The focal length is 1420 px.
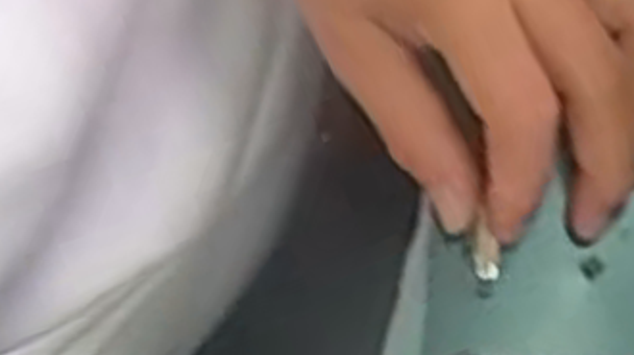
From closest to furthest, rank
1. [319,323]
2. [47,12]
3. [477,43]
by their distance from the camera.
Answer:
[47,12] < [477,43] < [319,323]

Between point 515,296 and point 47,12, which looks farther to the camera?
point 515,296

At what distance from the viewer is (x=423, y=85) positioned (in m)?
0.41

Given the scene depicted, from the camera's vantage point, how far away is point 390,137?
16.33 inches

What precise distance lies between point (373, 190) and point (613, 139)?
0.26 m

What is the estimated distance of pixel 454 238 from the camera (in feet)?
1.37

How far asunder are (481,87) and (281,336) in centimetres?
27.7

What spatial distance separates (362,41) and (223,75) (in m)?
0.06

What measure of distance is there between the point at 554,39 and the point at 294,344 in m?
0.28

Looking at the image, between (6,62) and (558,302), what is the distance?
19.4 cm

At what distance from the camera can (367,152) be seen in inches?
25.55

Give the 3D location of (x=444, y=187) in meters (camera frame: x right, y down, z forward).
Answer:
(0.037, 0.003, 0.413)

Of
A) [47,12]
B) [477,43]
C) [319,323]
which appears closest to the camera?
[47,12]

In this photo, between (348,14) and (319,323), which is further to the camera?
(319,323)

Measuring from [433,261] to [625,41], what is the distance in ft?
0.28

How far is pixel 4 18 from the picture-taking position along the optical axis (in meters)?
0.28

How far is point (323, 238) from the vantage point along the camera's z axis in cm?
64.7

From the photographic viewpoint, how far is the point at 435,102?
0.41 metres

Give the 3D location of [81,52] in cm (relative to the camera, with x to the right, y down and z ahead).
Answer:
(-4.9, -2.6, 29.9)

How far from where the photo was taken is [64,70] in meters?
0.30

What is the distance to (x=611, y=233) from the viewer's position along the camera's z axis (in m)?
0.41

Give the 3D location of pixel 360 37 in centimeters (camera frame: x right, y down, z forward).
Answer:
(1.3, -4.1, 41.4)
